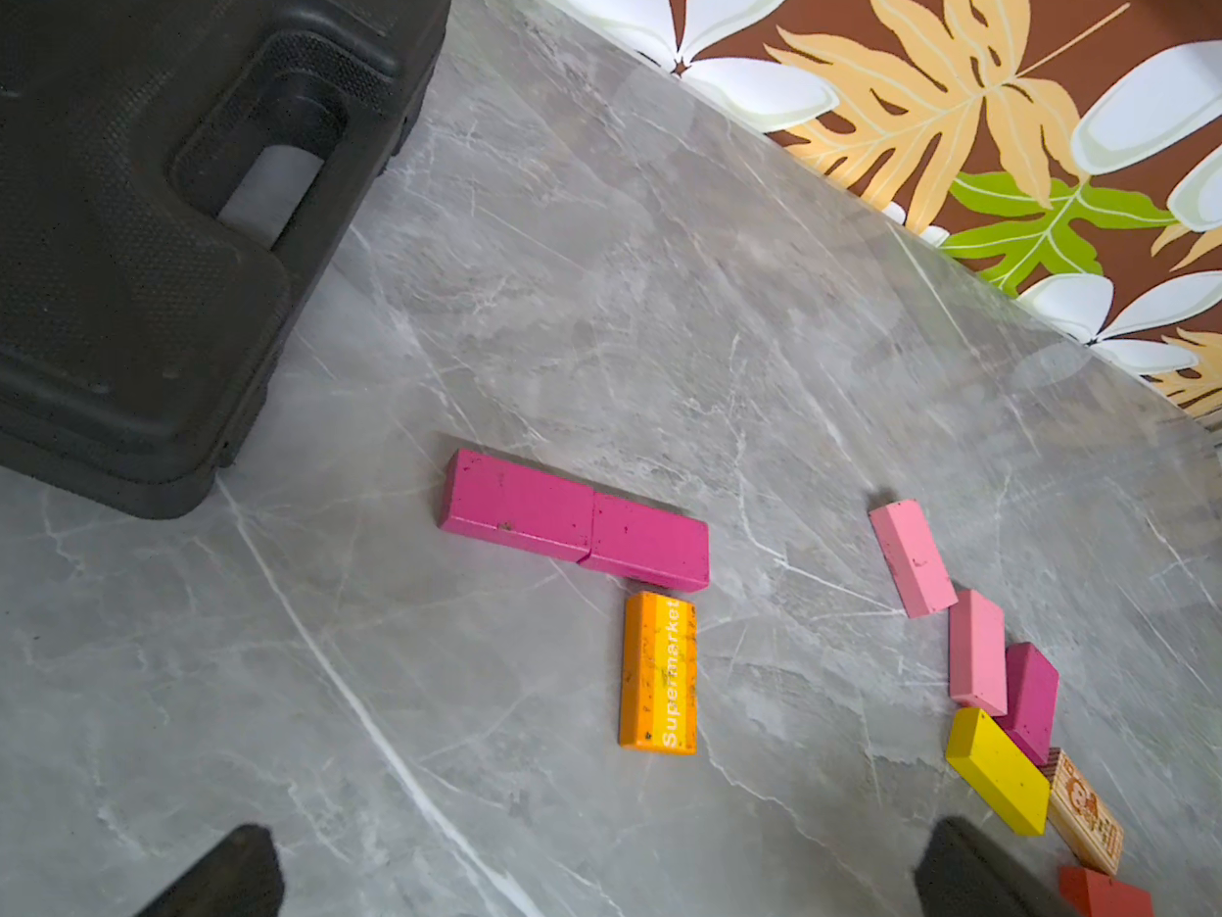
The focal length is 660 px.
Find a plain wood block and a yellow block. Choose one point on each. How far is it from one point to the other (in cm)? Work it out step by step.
Plain wood block: at (519, 506), depth ≈ 26.0 cm
Yellow block: at (663, 621), depth ≈ 27.4 cm
Gap in the image plane ≈ 7.4 cm
Depth gap = 27.4 - 26.0 = 1.4 cm
Straight-line distance = √(gap in the image plane² + depth gap²) = √(7.4² + 1.4²) = 7.5 cm
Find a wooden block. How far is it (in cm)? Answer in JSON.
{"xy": [905, 535], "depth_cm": 37.1}
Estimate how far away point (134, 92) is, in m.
0.19
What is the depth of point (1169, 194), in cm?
52.2
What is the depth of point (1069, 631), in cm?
44.7
